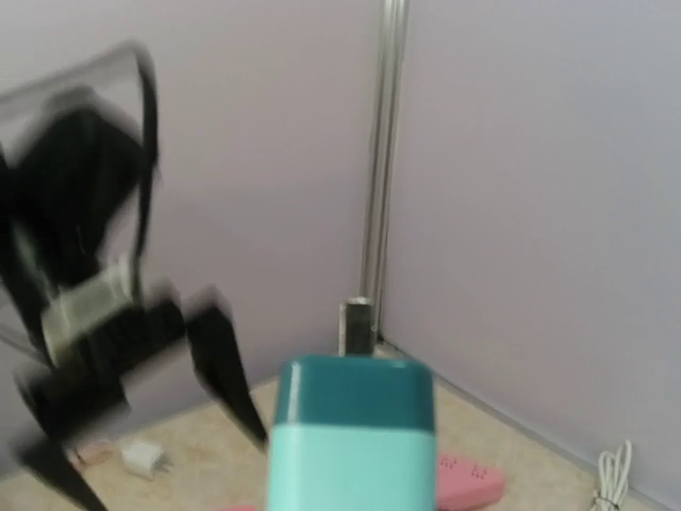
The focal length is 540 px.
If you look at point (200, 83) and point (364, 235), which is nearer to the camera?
point (200, 83)

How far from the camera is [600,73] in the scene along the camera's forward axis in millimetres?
619

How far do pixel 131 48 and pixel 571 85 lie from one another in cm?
55.7

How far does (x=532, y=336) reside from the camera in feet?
2.531

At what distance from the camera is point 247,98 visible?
0.740m

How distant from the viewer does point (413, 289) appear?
3.124 ft

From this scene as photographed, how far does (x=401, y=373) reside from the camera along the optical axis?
8.6 cm

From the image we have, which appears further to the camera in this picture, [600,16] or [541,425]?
[541,425]

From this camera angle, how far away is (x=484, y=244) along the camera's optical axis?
0.811 m

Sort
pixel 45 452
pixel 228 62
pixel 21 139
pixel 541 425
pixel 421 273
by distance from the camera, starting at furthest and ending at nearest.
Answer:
1. pixel 421 273
2. pixel 541 425
3. pixel 228 62
4. pixel 21 139
5. pixel 45 452

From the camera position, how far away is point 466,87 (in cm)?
78.2

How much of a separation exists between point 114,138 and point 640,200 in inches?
23.36

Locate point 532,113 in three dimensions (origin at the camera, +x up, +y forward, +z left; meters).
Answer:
(0.195, 0.706, -0.270)

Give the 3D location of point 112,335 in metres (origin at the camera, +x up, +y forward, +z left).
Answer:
(-0.033, 0.213, 0.092)

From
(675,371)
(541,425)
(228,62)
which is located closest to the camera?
(675,371)

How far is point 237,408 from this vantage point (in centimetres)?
30.7

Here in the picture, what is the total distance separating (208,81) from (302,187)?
0.774 feet

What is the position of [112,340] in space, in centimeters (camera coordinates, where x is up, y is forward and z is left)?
(-3.5, 21.3, 9.2)

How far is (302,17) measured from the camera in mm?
753

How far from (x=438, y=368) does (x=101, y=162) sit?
76.3 cm

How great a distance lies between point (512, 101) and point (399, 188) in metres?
0.266

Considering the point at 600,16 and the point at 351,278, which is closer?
the point at 600,16

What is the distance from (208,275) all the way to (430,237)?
36.7cm
